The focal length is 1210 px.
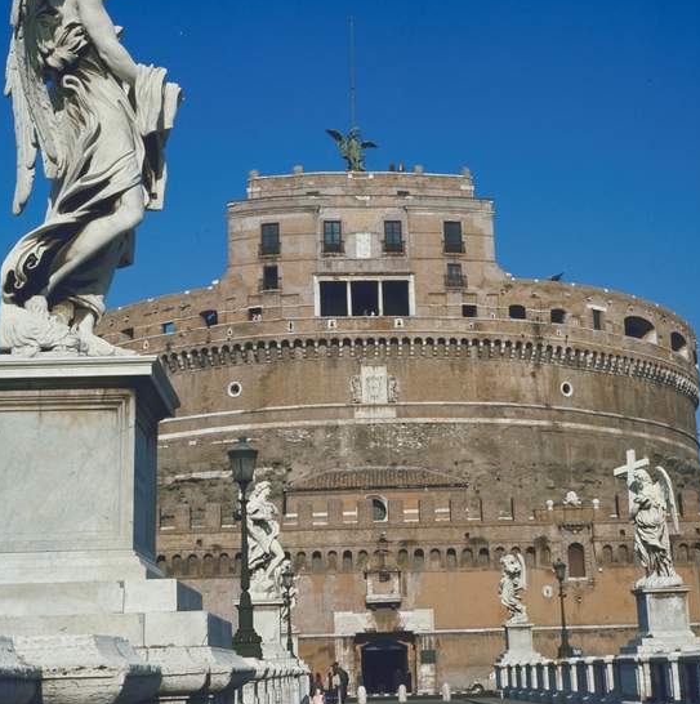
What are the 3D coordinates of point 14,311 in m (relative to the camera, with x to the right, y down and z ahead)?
(-1.36, -0.17, 4.92)

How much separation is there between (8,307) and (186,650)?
1688 millimetres

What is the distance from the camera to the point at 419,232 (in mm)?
57172

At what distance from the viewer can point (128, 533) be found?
453 cm

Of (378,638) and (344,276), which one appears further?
(344,276)

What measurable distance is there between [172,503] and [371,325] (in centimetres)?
1202

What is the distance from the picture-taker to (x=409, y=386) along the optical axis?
179 ft

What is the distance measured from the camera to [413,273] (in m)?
56.4

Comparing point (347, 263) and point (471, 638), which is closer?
point (471, 638)

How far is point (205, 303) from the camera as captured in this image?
57.3 metres

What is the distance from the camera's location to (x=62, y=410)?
15.3ft

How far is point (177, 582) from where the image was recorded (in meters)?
4.40

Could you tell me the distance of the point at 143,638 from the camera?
416 cm

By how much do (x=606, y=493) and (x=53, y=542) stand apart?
5297 centimetres

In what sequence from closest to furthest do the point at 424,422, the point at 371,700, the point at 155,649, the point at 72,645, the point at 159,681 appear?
1. the point at 72,645
2. the point at 159,681
3. the point at 155,649
4. the point at 371,700
5. the point at 424,422

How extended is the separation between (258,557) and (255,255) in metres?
37.4

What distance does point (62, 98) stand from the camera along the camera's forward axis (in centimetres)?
552

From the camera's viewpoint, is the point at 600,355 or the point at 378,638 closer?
the point at 378,638

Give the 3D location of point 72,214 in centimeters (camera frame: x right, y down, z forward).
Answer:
(-117, -58, 511)

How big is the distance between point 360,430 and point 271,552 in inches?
1302

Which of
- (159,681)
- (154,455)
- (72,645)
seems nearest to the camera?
(72,645)

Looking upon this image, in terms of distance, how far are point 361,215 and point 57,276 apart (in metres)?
52.6

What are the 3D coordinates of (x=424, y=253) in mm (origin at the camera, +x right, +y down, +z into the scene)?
(3535, -4662, 56912)
